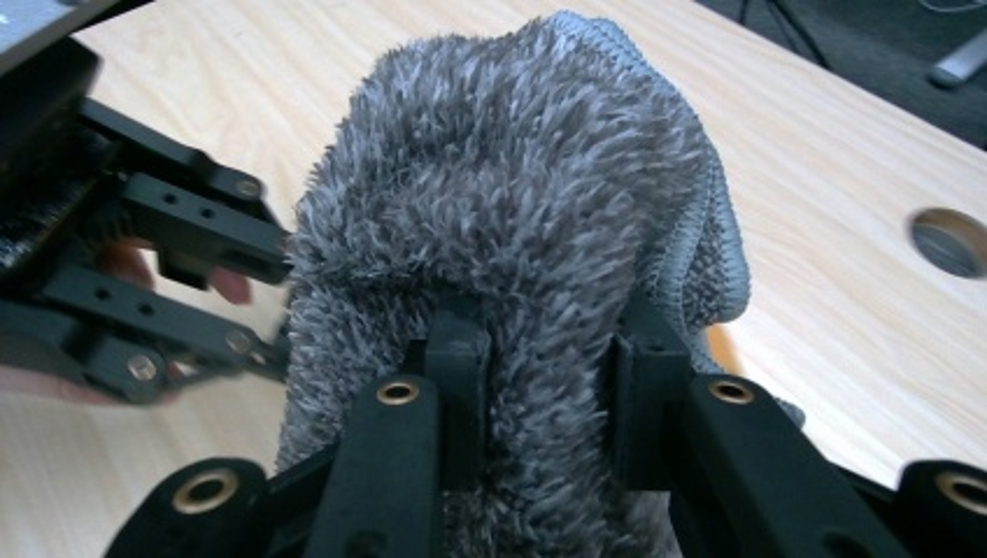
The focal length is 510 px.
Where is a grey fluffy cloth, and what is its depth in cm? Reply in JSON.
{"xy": [524, 254], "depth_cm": 7.8}
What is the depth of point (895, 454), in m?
0.23
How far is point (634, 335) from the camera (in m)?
0.08
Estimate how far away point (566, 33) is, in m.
0.09
